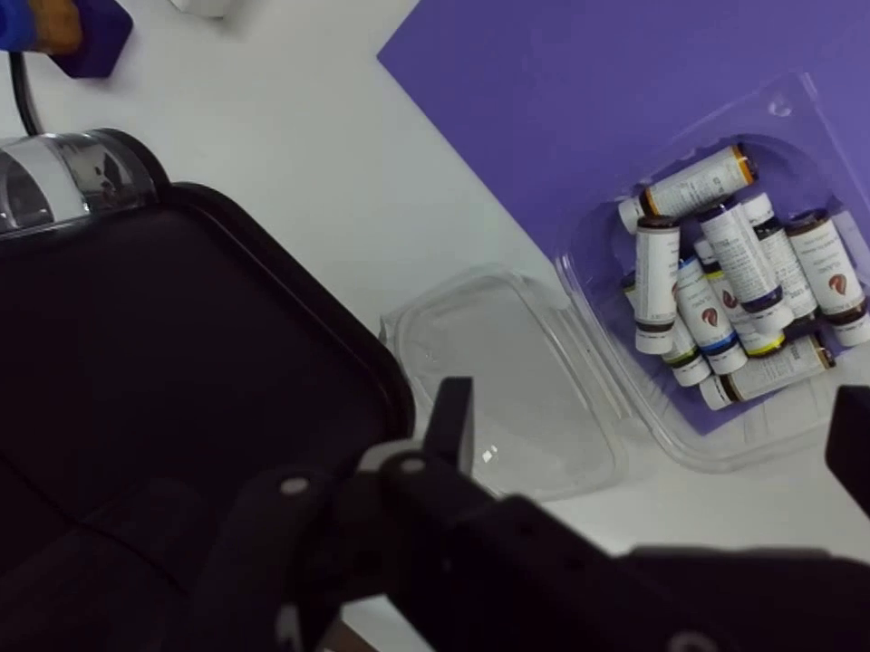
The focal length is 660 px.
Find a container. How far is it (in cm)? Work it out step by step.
Location: (605, 392)
Edges: (591, 196), (730, 470)
Apparent span = √((730 - 591)² + (470 - 196)²) = 307 px
Actual span ≈ 20.7 cm
Depth = focal length × actual span / apparent span = 660 × 20.7 / 307 = 44.5 cm
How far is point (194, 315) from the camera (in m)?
0.421
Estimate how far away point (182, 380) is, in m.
0.377
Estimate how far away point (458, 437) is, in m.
0.128
